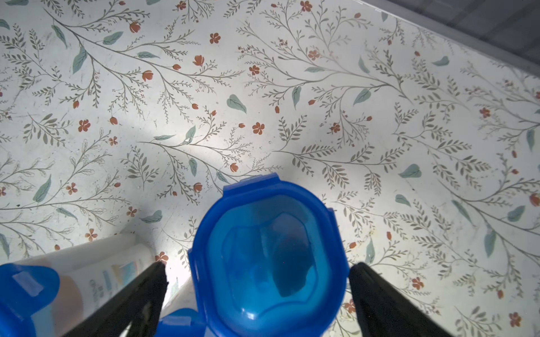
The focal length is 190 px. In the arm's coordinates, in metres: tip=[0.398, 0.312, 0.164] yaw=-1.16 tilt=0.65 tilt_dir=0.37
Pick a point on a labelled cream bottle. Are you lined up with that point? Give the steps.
Labelled cream bottle: at (102, 280)
Where the gripper would land, going straight down: (259, 230)
Offset right in the picture: about -0.130 m
Offset up in the picture: about -0.028 m
Picture right, in the arm's axes = (cos(yaw), sin(yaw)) = (cos(-1.16), sin(-1.16)) = (0.399, -0.917)
Picture up, in the arm's axes = (-sin(yaw), cos(yaw)) = (0.917, 0.399)
Move = offset right * picture right + offset up * picture up = -0.130 * (0.399, -0.917) + (-0.028) * (0.917, 0.399) = (-0.078, 0.108) m
Goal = tip + move = (0.398, 0.312) + (-0.078, 0.108) = (0.320, 0.420) m
Distance to move = sqrt((-0.078)^2 + 0.108^2) = 0.133 m
Lined up (within 0.02 m)? 0.133 >= 0.02, so no
